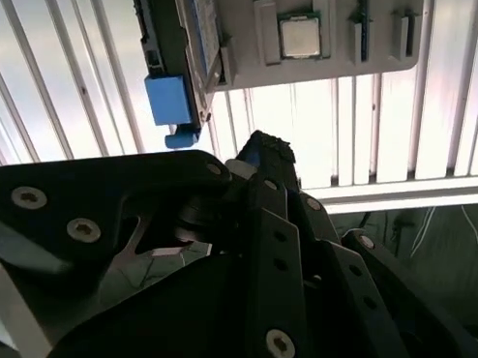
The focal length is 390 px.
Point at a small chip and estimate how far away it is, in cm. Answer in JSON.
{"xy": [299, 30], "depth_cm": 31.8}
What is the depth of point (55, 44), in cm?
35.0
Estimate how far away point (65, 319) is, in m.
0.067
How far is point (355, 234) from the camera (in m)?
0.120
